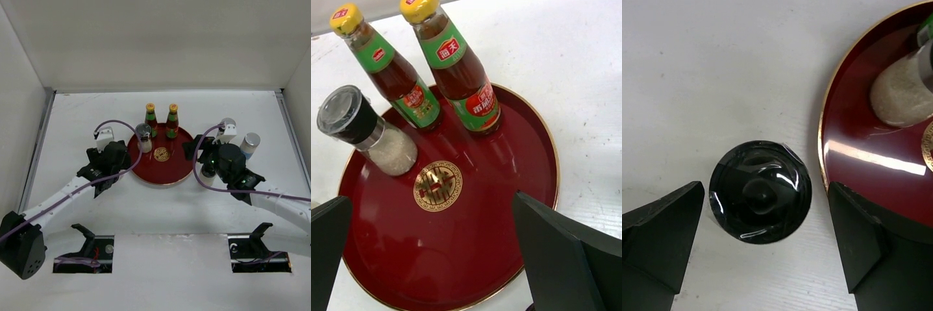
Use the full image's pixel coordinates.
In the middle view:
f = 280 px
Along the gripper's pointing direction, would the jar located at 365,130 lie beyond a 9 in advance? No.
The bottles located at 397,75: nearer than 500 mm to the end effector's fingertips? Yes.
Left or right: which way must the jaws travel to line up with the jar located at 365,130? Left.
